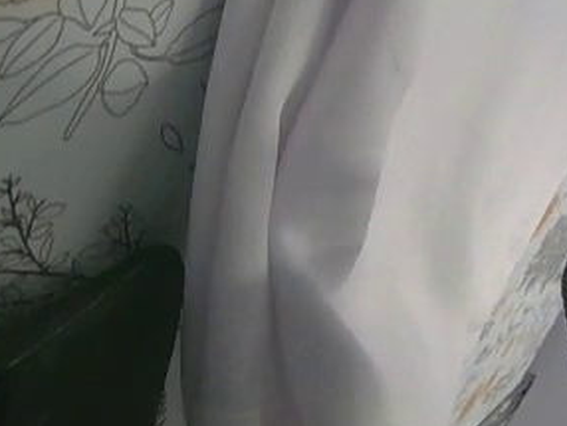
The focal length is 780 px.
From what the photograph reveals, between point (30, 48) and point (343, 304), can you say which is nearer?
point (30, 48)

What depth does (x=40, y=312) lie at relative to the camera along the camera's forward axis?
0.113m

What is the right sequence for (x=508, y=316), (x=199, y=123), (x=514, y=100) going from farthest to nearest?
(x=508, y=316), (x=514, y=100), (x=199, y=123)

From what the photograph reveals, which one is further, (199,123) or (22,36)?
(199,123)

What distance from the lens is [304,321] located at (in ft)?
0.480

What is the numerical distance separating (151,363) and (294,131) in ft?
0.154

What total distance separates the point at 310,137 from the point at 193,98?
0.84 inches

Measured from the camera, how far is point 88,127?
121 mm

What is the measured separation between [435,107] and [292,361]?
59 millimetres

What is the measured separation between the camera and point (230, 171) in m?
0.136

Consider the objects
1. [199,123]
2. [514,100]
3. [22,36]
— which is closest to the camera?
[22,36]

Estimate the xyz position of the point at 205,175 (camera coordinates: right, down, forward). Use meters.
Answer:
(-0.013, -0.007, 0.140)

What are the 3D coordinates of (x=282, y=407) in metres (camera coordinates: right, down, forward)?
(0.000, 0.039, 0.159)

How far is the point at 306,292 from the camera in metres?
0.144

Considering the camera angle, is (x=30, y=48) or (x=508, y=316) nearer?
(x=30, y=48)

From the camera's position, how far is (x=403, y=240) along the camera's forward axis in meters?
0.168

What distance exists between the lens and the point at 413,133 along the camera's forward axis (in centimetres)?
15.5

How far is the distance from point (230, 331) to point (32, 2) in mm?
69

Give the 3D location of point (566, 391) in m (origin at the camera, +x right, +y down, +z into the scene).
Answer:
(0.309, 0.195, 0.829)

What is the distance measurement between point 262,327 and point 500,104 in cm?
8.9

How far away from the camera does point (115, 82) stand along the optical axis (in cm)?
12.0

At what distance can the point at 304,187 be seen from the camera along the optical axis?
0.139 metres

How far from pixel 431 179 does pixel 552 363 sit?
2.395 ft
